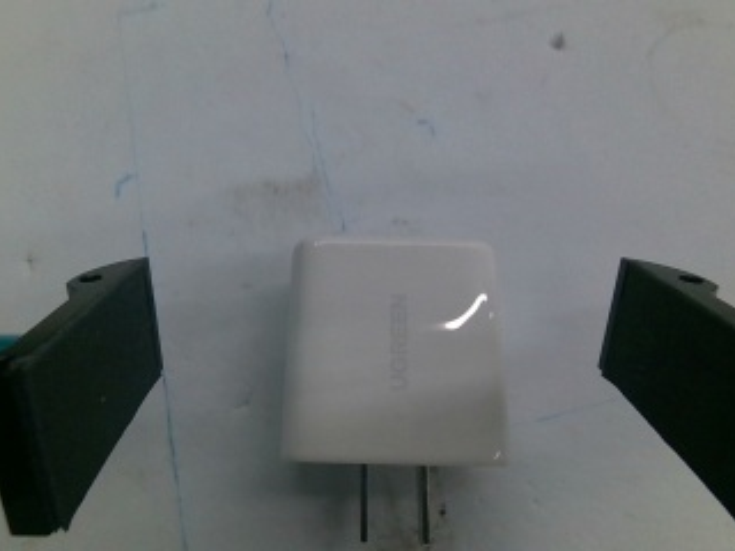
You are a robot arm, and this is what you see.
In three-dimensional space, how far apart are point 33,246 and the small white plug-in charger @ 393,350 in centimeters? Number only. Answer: 10.9
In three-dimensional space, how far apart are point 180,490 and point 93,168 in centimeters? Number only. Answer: 9.7
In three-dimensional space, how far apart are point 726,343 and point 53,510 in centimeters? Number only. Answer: 9.6
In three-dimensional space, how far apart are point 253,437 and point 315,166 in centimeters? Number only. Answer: 8.0
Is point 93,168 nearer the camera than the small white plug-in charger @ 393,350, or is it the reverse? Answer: small white plug-in charger @ 393,350
